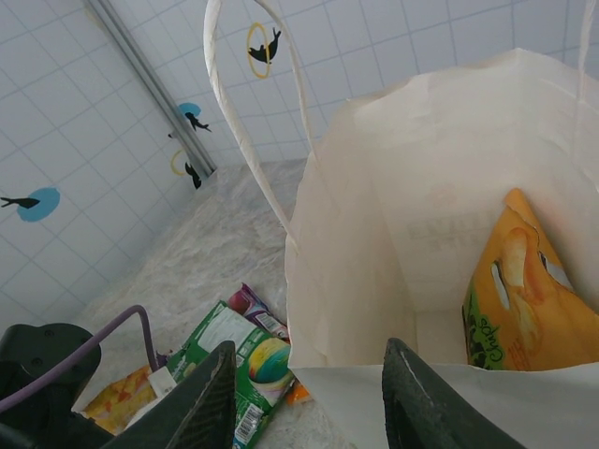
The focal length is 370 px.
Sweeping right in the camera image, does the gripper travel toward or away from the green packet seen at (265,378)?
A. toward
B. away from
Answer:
B
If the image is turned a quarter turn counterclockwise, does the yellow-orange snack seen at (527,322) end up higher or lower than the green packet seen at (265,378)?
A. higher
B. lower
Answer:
A
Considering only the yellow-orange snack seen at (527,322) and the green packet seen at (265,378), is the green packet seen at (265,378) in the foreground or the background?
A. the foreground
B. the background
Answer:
B
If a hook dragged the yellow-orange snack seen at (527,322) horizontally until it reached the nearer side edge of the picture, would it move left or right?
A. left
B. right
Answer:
B
